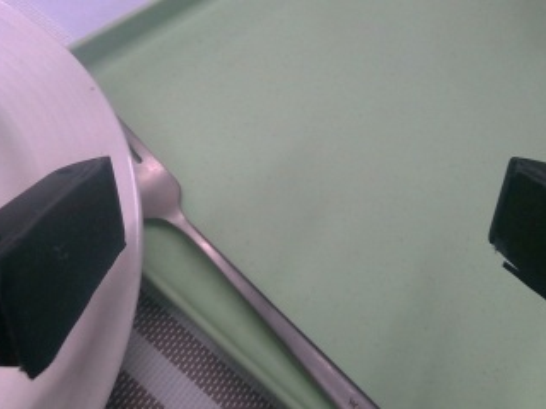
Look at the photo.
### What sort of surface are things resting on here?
They are on a smooth, pale green tray with a raised rim, which sits on a woven, striped covering.

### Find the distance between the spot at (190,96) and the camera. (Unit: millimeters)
170

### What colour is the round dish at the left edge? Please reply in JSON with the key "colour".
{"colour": "white"}

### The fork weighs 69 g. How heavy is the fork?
69 g

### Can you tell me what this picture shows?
It is a close-up of a metal fork lying on a green tray, partly tucked under a round white dish, with two dark gripper fingers at the sides.

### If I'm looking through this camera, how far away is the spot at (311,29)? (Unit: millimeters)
200

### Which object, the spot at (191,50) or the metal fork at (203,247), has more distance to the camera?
spot at (191,50)

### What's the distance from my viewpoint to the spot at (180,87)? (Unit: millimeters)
170

